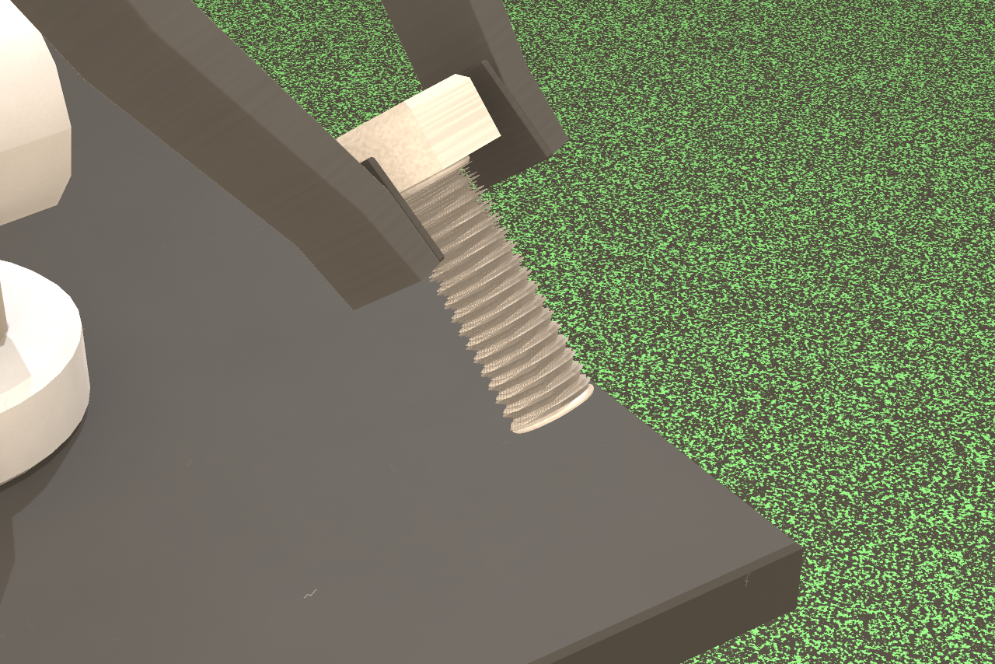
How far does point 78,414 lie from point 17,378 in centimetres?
3.6

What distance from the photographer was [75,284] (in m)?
0.763

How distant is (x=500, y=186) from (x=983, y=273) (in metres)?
0.701

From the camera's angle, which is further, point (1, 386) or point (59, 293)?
point (59, 293)

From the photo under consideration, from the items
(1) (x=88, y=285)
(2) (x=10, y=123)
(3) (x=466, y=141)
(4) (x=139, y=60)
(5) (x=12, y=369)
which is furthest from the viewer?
(1) (x=88, y=285)

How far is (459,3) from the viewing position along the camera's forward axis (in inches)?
15.32

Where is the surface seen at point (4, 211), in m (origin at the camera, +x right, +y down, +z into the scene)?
(-0.165, -0.040, 0.629)

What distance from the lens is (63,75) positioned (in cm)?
93.4

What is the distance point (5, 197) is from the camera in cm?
62.0

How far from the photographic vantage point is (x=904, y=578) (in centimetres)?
201.0

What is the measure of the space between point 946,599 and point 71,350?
4.869 feet

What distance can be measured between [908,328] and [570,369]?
6.927 ft

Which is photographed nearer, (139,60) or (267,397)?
(139,60)

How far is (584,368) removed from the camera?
7.716ft

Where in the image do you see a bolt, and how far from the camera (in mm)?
(474,249), 380 mm

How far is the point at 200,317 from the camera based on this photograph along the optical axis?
74.2 centimetres

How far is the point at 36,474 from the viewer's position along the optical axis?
65.4cm

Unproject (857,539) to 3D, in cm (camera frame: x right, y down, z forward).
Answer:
(39.4, 22.7, 206.6)
